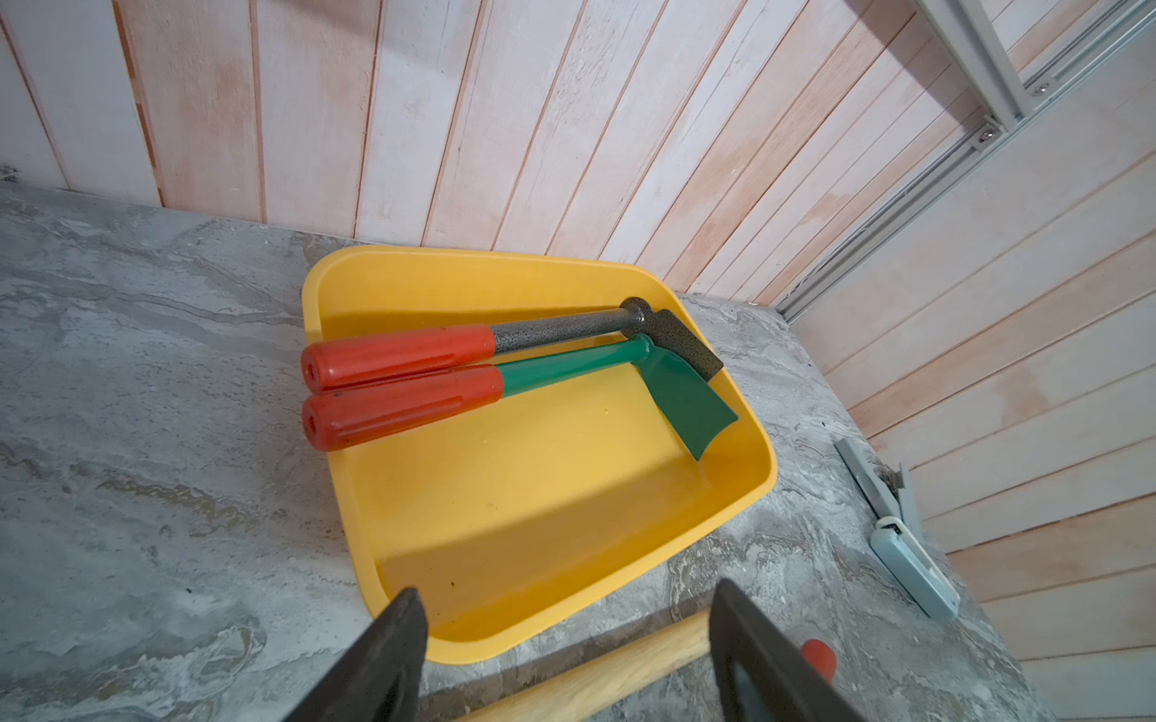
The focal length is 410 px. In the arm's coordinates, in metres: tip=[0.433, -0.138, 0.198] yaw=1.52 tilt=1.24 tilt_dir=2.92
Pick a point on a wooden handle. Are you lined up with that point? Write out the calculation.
Wooden handle: pixel (584, 690)
Going straight down, the gripper lands at: (450, 670)
Error right in the image ≈ 0.092 m
Error up in the image ≈ 0.002 m
Image right, in the arm's axes = (cos(yaw), sin(yaw)) = (cos(1.52), sin(1.52)) = (0.051, 0.999)
Image up, in the arm's axes = (-sin(yaw), cos(yaw)) = (-0.999, 0.051)
Move = error right × image right + error up × image up = 0.092 × (0.051, 0.999) + 0.002 × (-0.999, 0.051) = (0.003, 0.092) m
New position = tip + move = (0.433, -0.138) + (0.003, 0.092) = (0.436, -0.046) m
Distance to move = √(0.003² + 0.092²) = 0.092 m
Lined up (within 0.02 m)? 0.092 ≥ 0.02, so no
